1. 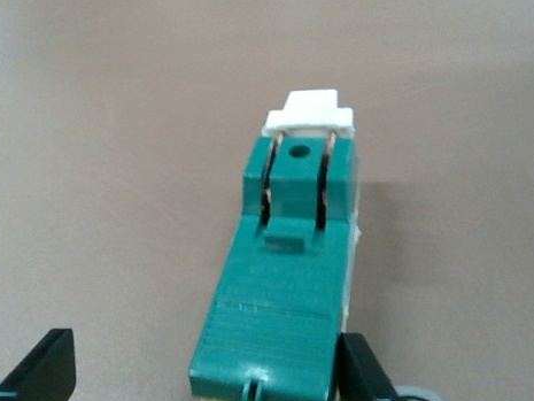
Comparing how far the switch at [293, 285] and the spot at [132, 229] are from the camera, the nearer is the switch at [293, 285].
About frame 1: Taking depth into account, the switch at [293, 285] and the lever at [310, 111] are 8 cm apart.
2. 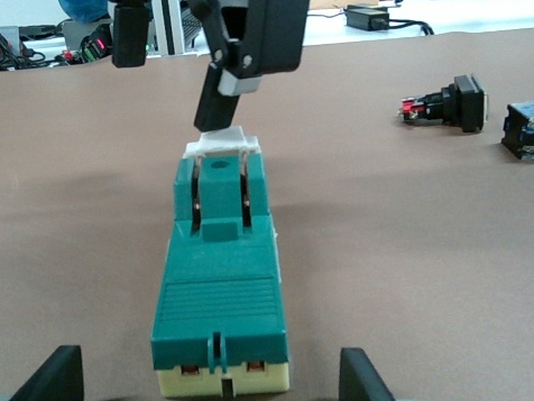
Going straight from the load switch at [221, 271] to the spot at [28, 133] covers 33 cm.
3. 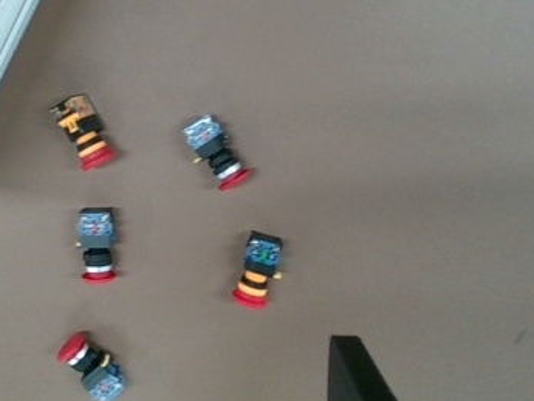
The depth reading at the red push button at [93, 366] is 66 cm.
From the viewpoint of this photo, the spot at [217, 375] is 70 cm away.
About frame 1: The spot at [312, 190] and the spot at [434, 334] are 7 cm apart.
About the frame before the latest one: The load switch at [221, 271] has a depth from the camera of 16 cm.
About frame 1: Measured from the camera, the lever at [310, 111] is 20 cm away.
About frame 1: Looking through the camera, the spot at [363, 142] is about 26 cm away.
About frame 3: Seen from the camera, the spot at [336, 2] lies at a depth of 61 cm.
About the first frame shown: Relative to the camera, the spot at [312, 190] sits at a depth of 17 cm.
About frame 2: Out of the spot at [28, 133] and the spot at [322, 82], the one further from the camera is the spot at [322, 82].
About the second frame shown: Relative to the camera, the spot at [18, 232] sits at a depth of 25 cm.
